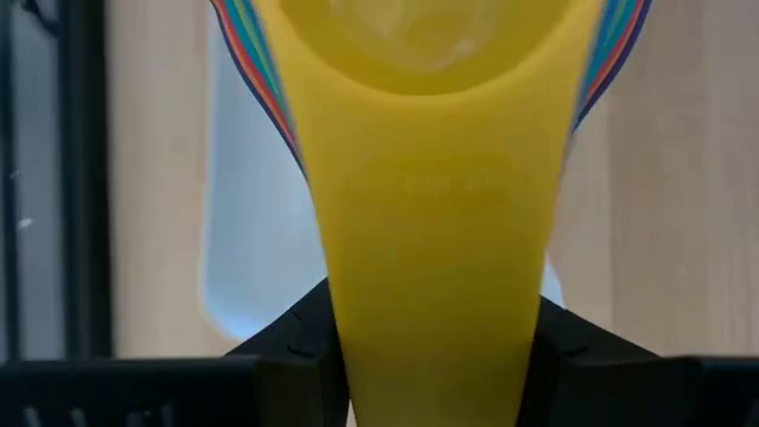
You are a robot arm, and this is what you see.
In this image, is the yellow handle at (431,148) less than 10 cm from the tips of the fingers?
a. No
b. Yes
b. Yes
